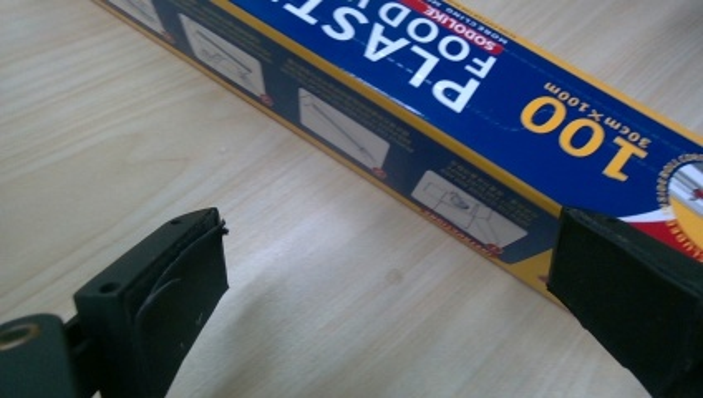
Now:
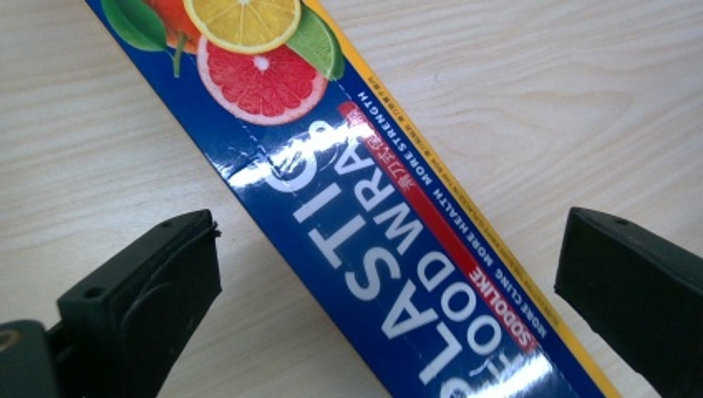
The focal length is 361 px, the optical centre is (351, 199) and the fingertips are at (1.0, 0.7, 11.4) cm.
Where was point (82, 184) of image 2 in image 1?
[96, 109]
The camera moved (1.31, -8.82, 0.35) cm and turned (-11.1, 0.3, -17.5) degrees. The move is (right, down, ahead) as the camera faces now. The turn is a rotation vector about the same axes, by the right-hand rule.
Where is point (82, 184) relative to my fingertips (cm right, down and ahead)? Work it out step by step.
Same point in image 1: (96, 109)
Lens distortion: small
Corrected for the turn = (96, 109) rotated by (11.1, -0.3, 17.5) degrees = (123, -53)
Disparity in y = -53 - 184 = -237 px
Pixels from centre = -53 - 199 = -252 px
Depth = (focal length * move down - pixels from centre * move ahead) / disparity = (361 * (-8.82) - (-252) * 0.35) / (-237) = (-3184.02 - (-88.2)) / (-237) = -3095.82 / (-237) = 13.1 cm
Right of the camera = (x - centre x) * depth / focal length = (82 - 351) * 13.1 / 361 = -9.8 cm
Down from the camera = (y - centre y) * depth / focal length = (184 - 199) * 13.1 / 361 = -0.5 cm
Offset = (right, down, depth) - fingertips = (-9.8, -0.5, 13.1) - (1.0, 0.7, 11.4) = (-10.8, -1.2, 1.7) cm
If I closed now, would that point be between the fingertips? no
